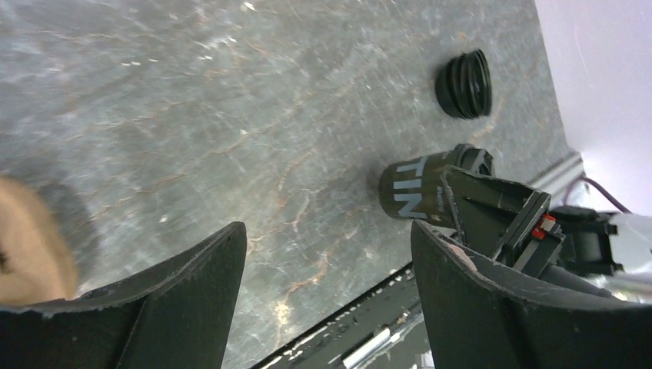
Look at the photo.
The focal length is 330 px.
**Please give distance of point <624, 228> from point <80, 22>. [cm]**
58.0 cm

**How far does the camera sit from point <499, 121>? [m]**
0.546 m

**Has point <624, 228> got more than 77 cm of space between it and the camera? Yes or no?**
no

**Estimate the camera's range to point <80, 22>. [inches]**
10.1 in

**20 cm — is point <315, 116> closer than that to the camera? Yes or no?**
no

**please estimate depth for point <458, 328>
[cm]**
9.3 cm

